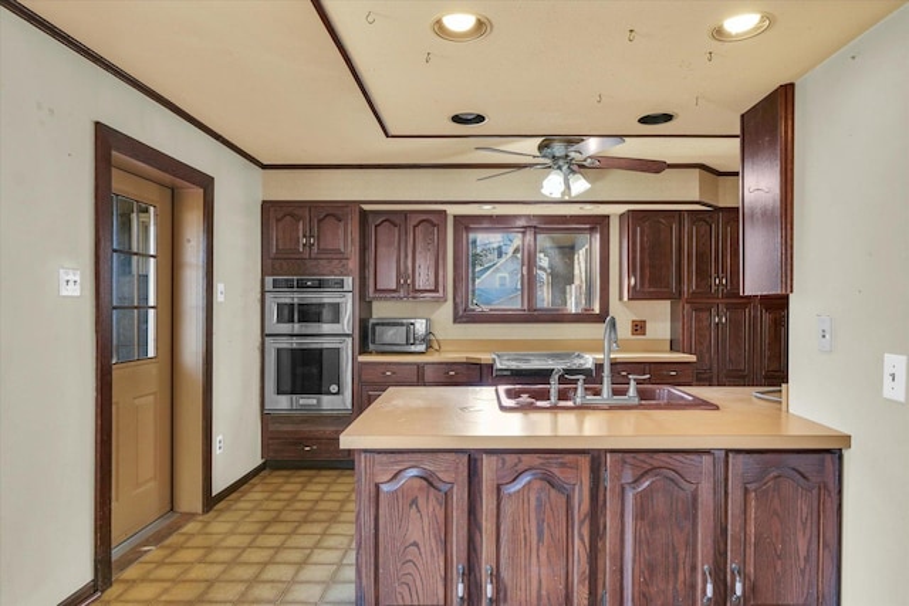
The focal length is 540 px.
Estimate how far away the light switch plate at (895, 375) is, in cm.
156.2
